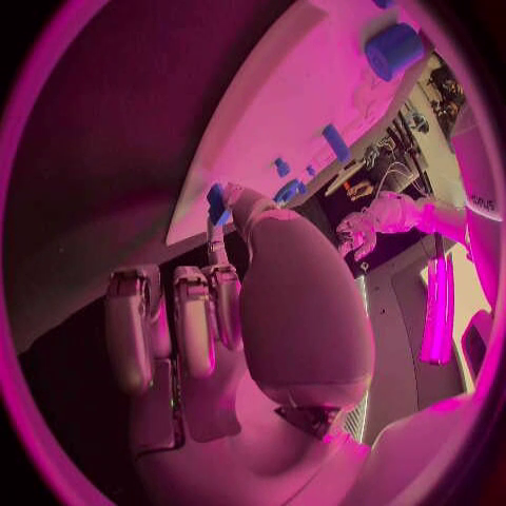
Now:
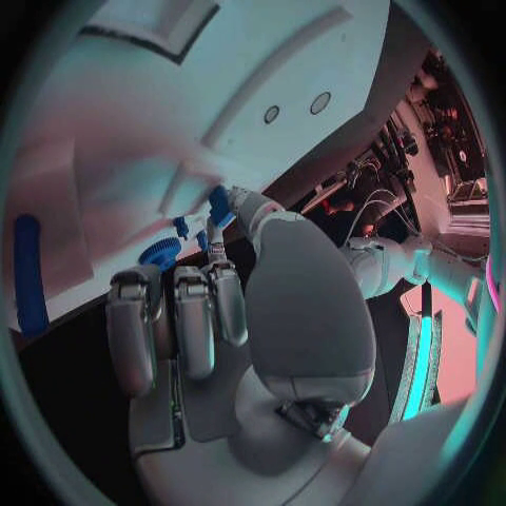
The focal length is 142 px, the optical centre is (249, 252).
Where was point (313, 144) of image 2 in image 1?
[360, 135]
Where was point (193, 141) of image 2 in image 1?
[343, 131]
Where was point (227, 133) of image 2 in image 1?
[347, 131]
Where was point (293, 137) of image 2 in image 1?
[357, 133]
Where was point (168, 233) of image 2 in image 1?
[300, 174]
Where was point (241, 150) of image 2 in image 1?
[345, 137]
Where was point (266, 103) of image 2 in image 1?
[359, 123]
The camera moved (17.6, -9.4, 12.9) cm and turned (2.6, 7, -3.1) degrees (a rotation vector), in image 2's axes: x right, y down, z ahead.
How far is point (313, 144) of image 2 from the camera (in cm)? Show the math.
In image 1: (360, 135)
Lens distortion: too large to triangulate
Depth ≈ 15.8 cm
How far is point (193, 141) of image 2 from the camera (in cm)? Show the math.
In image 1: (343, 131)
Lens distortion: too large to triangulate
Depth ≈ 6.9 cm
